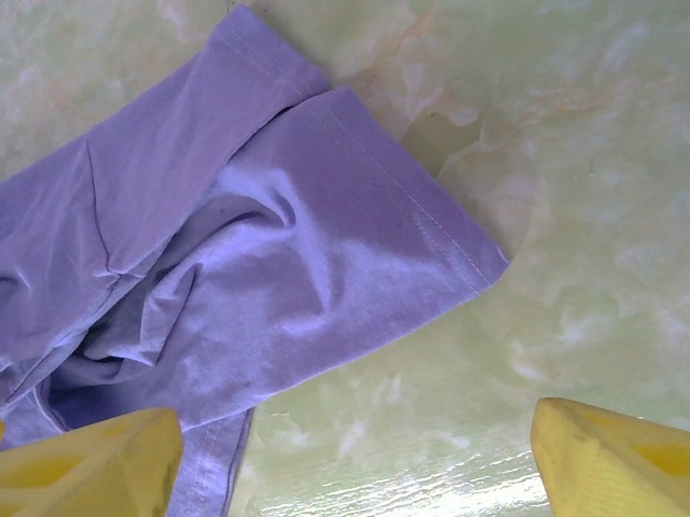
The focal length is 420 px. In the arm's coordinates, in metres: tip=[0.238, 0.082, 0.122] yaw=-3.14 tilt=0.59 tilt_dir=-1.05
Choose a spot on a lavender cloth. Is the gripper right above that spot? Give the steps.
Lavender cloth: pixel (235, 237)
Where the gripper would land: (430, 350)
Offset right in the image ≈ -0.097 m
Offset up in the image ≈ 0.058 m
Image right, in the arm's axes = (cos(yaw), sin(yaw)) = (cos(-3.14), sin(-3.14)) = (-1.000, -0.002)
Image up, in the arm's axes = (-sin(yaw), cos(yaw)) = (0.002, -1.000)
Move = offset right × image right + offset up × image up = -0.097 × (-1.000, -0.002) + 0.058 × (0.002, -1.000) = (0.097, -0.058) m
Target = tip + move = (0.238, 0.082) + (0.097, -0.058) = (0.335, 0.024) m
Length of the move = √(0.097² + (-0.058)²) = 0.113 m
Lined up (within 0.02 m)? 0.113 ≥ 0.02, so no
